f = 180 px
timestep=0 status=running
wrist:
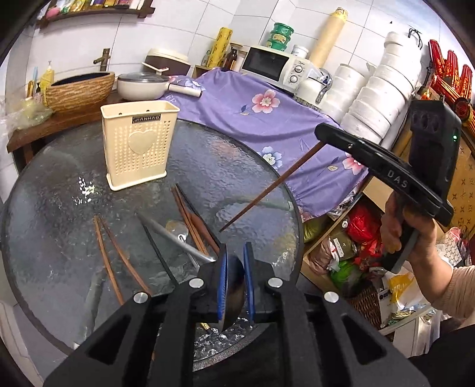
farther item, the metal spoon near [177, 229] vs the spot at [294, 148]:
the spot at [294, 148]
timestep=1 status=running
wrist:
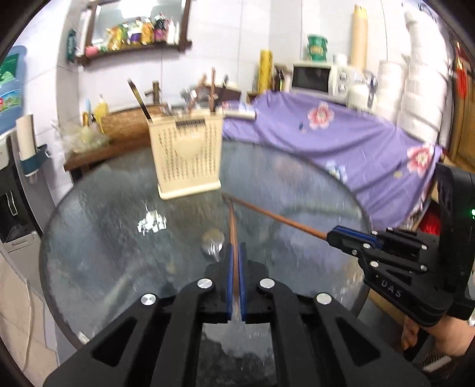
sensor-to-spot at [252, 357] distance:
131 mm
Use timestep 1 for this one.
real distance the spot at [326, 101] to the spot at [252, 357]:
1155 mm
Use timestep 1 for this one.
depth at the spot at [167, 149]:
300 mm
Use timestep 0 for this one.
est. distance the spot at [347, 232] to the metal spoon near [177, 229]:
987 mm
